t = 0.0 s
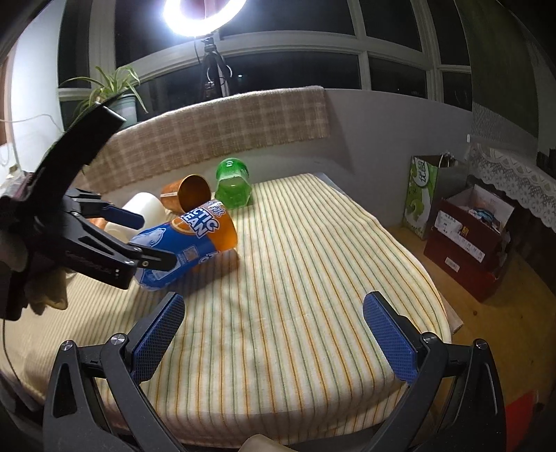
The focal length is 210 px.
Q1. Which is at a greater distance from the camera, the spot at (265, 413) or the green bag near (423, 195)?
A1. The green bag near (423, 195).

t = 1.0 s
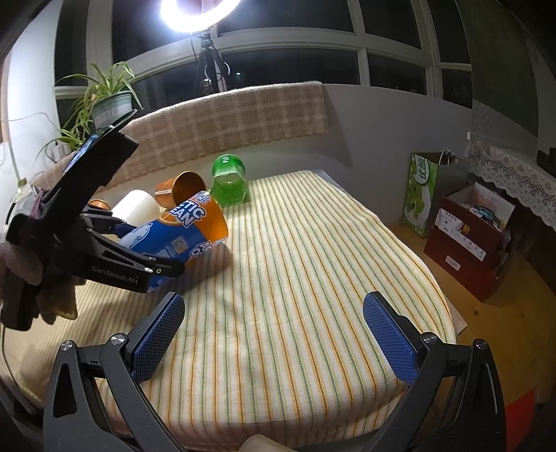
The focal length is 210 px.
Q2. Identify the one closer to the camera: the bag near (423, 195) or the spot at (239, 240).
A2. The spot at (239, 240).

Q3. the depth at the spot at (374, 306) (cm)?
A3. 9.3 cm.

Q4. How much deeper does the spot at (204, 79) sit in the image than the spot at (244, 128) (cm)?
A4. 50.4 cm.

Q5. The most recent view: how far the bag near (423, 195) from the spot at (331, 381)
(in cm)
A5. 60.6 cm.

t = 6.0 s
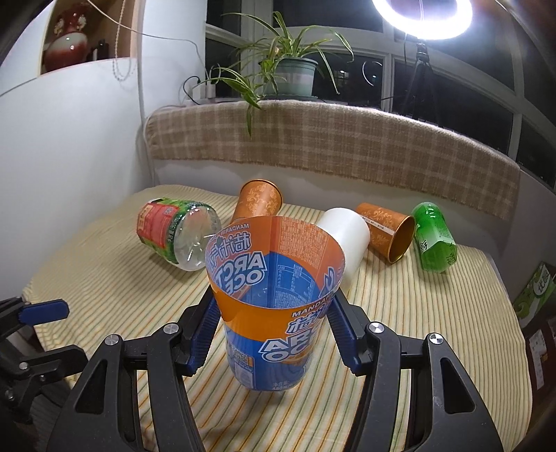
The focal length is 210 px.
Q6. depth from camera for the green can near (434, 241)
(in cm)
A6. 22.9 cm.

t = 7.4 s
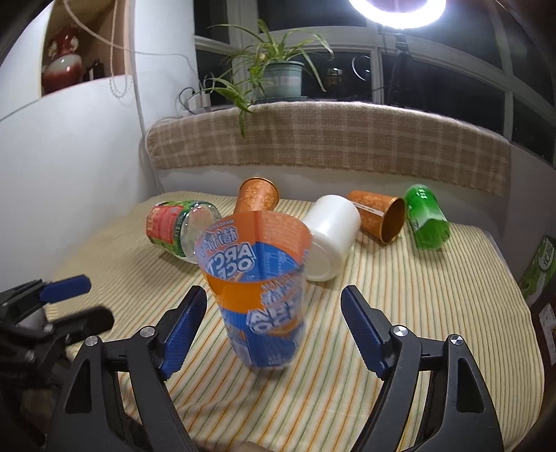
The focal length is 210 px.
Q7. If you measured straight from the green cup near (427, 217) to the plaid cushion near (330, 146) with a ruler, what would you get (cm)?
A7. 22.1 cm.

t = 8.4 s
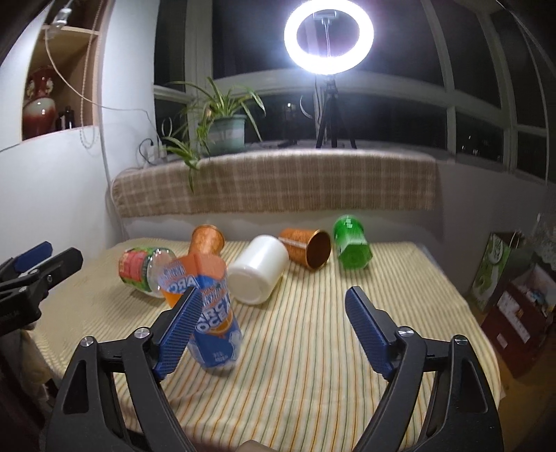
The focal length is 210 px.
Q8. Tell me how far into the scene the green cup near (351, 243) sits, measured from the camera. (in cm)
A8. 34.1 cm.

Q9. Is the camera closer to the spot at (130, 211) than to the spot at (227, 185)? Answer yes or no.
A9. No.

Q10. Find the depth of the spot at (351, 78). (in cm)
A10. 91.3 cm.

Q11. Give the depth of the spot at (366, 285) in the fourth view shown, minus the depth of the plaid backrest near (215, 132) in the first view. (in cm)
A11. -18.0 cm.

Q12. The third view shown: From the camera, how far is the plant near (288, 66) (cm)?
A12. 38.3 cm.

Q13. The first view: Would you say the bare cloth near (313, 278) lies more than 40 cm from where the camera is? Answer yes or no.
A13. No.

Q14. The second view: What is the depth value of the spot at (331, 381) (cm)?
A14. 11.3 cm.

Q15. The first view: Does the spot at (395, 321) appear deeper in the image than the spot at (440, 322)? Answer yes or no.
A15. No.

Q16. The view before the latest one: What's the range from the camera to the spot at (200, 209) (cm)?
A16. 25.5 cm.

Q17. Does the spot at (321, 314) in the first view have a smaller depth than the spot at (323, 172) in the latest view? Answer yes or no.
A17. Yes.

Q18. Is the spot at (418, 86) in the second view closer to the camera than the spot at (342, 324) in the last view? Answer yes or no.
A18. No.

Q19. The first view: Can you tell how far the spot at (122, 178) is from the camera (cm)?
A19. 40.8 cm.

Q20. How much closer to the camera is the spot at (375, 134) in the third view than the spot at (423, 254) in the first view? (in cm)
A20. 20.5 cm.

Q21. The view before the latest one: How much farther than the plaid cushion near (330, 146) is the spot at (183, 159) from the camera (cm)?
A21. 13.4 cm.

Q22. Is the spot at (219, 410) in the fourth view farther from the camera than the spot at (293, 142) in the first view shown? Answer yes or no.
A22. No.

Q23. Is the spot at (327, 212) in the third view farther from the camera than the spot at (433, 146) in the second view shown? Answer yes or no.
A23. No.

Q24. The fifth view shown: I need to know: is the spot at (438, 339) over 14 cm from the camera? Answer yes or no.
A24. Yes.

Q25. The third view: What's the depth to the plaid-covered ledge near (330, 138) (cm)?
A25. 34.4 cm.

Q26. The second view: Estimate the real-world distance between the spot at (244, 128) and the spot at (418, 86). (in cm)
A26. 159.3 cm.

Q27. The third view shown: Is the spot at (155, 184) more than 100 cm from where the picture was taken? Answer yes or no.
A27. No.

